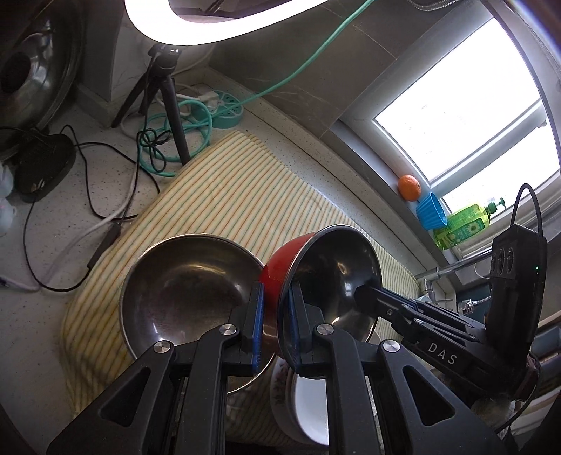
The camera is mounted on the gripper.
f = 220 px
what depth is the red bowl at (280,277) at
(Unit: millimeters) Answer: From the lens, the red bowl at (280,277) is about 112 millimetres away.
Where along the depth axis is the steel bowl at (186,291), counting from the camera, in millimeters? Answer: From the look of it, the steel bowl at (186,291) is 185 millimetres from the camera.
which one is more distant the point at (297,217) or the point at (411,251) Answer: As for the point at (297,217) and the point at (411,251), the farther away is the point at (411,251).
Please estimate how far the steel bowl at (186,291) lies from the red bowl at (280,277). (Unit: millimeters) Answer: The actual distance between the steel bowl at (186,291) and the red bowl at (280,277) is close to 117 millimetres.
Work out how far the point at (112,226) is from the camera's viewpoint. (Unit: millimeters) Answer: Measured from the camera, the point at (112,226) is 222 millimetres away.
Could you estimate how far the point at (168,142) is from the camera, in millimeters? Answer: The camera is separated from the point at (168,142) by 321 millimetres.
